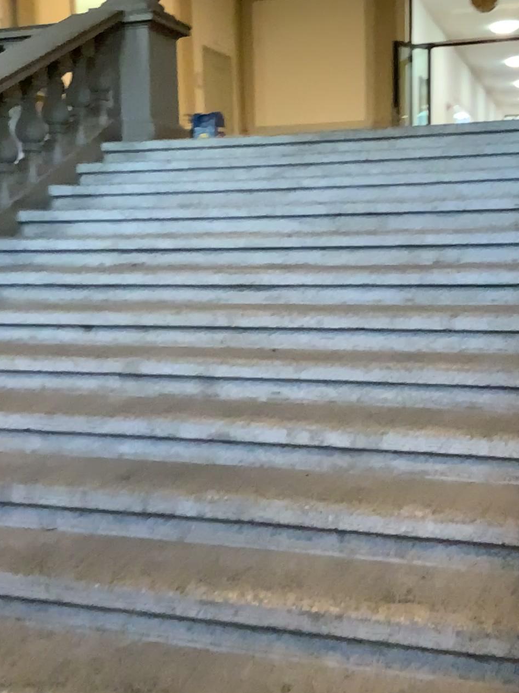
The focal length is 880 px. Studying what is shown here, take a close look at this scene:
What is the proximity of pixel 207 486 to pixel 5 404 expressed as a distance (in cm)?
105

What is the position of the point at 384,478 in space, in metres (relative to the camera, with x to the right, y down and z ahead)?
(0.39, 0.41, 2.77)

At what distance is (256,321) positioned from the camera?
371cm

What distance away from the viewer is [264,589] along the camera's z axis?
95.1 inches

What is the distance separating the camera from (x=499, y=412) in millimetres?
2941

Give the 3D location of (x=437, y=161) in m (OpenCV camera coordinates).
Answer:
(1.00, -1.03, 4.84)

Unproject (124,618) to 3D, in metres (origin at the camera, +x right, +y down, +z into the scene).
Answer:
(-0.37, 0.75, 2.49)

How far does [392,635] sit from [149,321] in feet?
6.63

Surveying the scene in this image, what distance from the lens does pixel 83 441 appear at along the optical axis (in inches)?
127

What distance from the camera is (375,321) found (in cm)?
353

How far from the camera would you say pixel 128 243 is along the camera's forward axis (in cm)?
468

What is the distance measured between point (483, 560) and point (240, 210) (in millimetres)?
2866

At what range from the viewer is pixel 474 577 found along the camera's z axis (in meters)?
2.36

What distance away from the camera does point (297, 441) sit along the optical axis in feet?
9.86

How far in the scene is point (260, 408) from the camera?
3217 millimetres

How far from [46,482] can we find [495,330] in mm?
1716
